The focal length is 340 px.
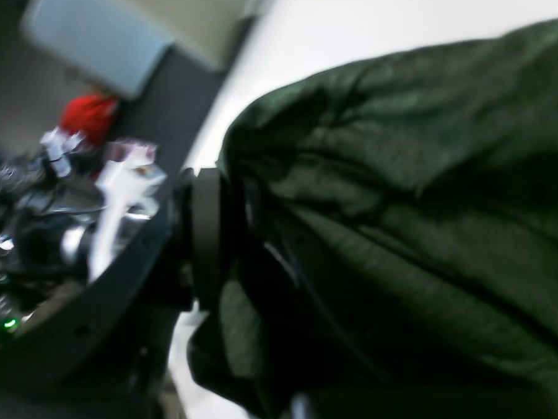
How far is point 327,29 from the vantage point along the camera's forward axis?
1.232 ft

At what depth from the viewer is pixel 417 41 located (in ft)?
0.891

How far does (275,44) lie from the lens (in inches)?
18.10

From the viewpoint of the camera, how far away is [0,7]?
137.7cm

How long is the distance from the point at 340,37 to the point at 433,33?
0.361ft

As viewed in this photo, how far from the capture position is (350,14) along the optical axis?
13.96 inches

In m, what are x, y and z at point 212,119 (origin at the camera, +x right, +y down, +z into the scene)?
(-0.108, -0.145, 0.537)

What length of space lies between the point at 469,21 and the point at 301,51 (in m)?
0.198

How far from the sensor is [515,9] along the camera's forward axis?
0.725 ft

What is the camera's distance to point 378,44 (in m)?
0.304

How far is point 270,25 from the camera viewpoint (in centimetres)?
49.9

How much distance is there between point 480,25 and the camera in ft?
0.772

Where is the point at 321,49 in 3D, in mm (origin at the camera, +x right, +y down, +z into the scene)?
(45, -172, 371)

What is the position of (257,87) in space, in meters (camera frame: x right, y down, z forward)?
(-0.030, -0.163, 0.452)
